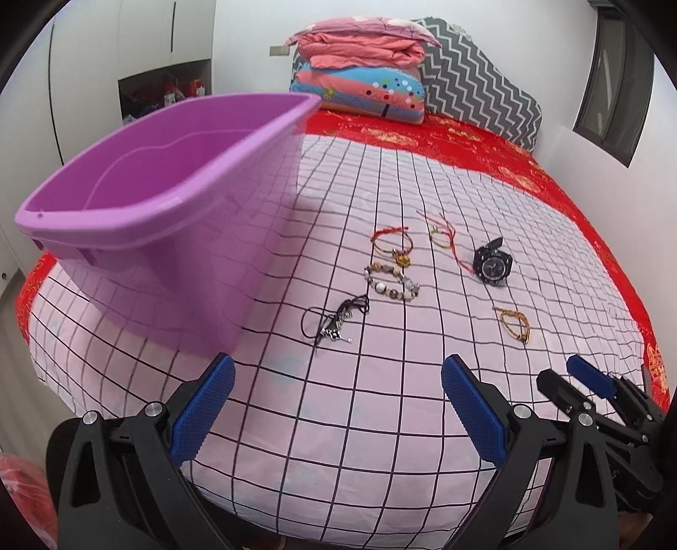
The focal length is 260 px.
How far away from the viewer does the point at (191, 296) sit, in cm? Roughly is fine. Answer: Depth: 15 centimetres.
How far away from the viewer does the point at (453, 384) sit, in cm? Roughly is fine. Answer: Depth: 10 centimetres.
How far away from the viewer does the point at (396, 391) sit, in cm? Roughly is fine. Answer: Depth: 24 centimetres.
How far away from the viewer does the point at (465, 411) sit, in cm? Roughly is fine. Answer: Depth: 8 centimetres.
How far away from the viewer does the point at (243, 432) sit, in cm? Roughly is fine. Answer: Depth: 20 centimetres.
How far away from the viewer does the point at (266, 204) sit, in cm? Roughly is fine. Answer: Depth: 24 centimetres.
